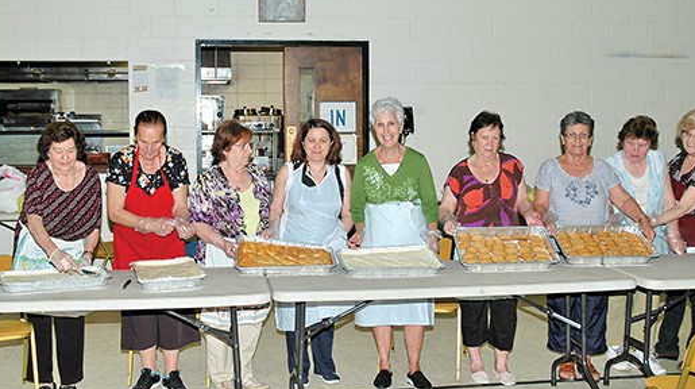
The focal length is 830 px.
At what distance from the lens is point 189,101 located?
696 cm

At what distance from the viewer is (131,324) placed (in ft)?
13.4

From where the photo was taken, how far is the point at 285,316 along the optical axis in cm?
422

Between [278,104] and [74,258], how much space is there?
5.93m

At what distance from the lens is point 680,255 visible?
4.23 metres

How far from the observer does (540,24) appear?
24.1ft

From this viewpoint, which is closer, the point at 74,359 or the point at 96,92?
the point at 74,359

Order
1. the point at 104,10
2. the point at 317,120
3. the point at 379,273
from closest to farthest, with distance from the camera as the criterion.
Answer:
the point at 379,273
the point at 317,120
the point at 104,10

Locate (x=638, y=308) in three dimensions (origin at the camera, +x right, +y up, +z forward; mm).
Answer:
(1716, -672, 4898)

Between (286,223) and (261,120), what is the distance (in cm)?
405

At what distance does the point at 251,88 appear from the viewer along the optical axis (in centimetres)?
956

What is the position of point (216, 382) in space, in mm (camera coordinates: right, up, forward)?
(-676, -972, 4242)

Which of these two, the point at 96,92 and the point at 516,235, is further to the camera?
the point at 96,92

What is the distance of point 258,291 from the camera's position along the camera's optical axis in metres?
3.29

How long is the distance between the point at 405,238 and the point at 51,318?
177 cm

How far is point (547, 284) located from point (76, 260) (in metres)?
2.15

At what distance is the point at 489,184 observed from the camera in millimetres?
4257

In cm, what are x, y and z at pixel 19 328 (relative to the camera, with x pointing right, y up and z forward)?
(-156, -64, 390)

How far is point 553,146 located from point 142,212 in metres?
4.50

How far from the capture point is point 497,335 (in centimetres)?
439

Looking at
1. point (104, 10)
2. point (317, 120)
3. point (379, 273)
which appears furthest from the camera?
point (104, 10)

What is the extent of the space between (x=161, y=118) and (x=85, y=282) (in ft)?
3.15
